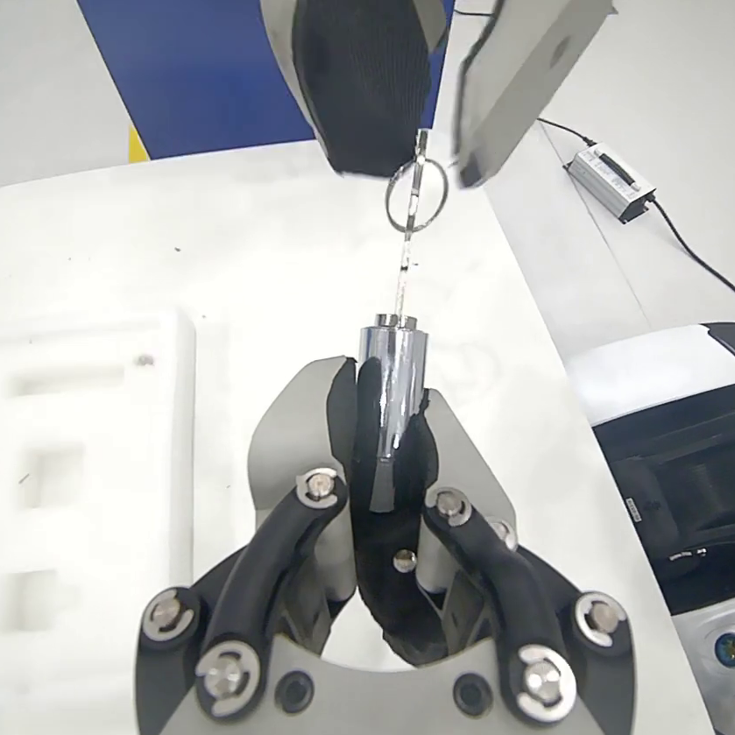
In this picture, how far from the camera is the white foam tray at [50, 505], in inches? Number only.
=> 12.2
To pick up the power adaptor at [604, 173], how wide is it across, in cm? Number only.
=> 15.0
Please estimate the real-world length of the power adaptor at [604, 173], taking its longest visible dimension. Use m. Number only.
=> 0.284
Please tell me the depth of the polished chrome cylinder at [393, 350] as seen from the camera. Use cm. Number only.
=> 10.9
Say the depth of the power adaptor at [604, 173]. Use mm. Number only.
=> 1312
